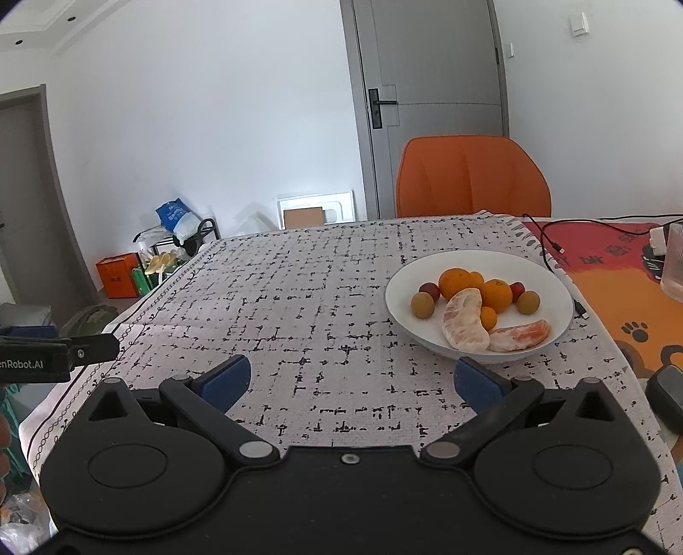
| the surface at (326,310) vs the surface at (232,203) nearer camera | the surface at (326,310) |
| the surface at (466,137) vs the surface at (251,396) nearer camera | the surface at (251,396) |
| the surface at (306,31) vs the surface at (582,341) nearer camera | the surface at (582,341) |
